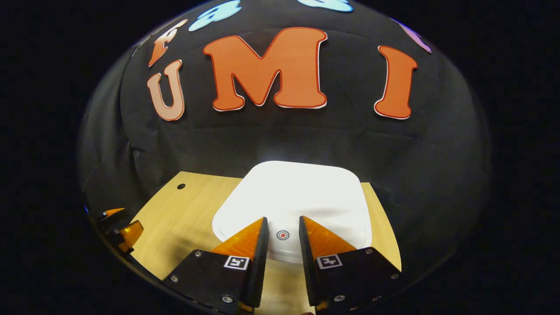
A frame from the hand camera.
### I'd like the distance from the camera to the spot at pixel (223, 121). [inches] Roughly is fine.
17

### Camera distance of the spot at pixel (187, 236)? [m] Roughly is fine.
0.36

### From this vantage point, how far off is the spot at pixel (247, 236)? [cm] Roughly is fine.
11

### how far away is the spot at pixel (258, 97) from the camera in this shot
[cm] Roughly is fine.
36

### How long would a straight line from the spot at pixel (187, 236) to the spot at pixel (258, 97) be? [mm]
597

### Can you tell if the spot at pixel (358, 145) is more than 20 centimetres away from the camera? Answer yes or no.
yes

